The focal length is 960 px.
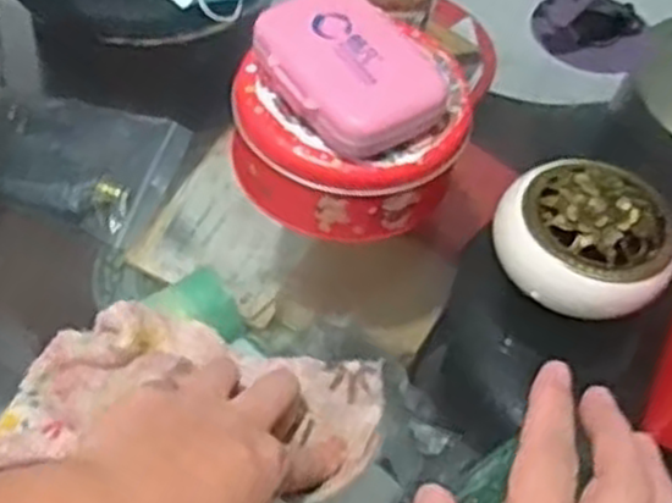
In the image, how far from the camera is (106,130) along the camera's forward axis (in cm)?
78.0

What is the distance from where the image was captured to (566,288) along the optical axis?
52.1 cm

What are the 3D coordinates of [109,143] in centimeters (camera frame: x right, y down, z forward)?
(-18.7, -8.9, 77.3)

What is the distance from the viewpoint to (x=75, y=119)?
0.78m

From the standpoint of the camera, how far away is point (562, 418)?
1.119ft

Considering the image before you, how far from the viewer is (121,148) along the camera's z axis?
77.3 centimetres

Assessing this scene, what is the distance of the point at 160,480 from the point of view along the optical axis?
1.176ft

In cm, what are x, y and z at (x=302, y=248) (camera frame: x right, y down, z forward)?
(-2.7, -0.3, 75.2)

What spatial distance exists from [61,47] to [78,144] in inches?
6.39

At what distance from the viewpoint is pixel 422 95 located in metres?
0.51

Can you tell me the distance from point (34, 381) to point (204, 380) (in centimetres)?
9.5

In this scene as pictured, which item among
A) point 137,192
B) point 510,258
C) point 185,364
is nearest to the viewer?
point 185,364

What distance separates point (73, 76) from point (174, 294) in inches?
12.49

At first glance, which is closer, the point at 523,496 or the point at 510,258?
the point at 523,496

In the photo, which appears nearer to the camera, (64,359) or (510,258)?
(64,359)

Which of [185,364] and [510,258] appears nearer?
[185,364]

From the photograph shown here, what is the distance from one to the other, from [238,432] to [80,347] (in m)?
0.12

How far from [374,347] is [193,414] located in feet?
0.85

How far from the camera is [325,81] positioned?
507 mm

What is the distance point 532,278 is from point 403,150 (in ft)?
0.31

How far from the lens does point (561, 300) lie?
52.4 cm

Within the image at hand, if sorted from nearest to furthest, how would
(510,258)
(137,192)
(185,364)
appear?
(185,364)
(510,258)
(137,192)

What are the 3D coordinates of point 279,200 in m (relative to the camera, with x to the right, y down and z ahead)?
(-0.033, -0.029, 0.554)
